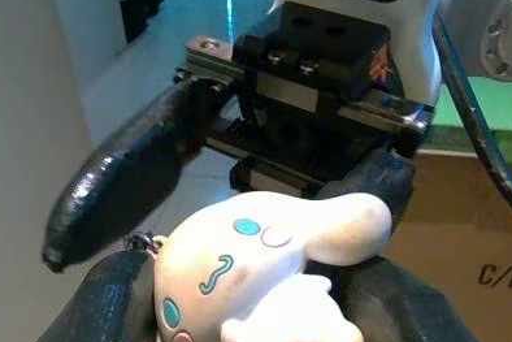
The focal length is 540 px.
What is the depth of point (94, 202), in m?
0.137
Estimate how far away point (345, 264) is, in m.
0.088
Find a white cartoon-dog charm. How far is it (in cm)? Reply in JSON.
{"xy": [237, 303], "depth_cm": 8.2}
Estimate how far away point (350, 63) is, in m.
0.136
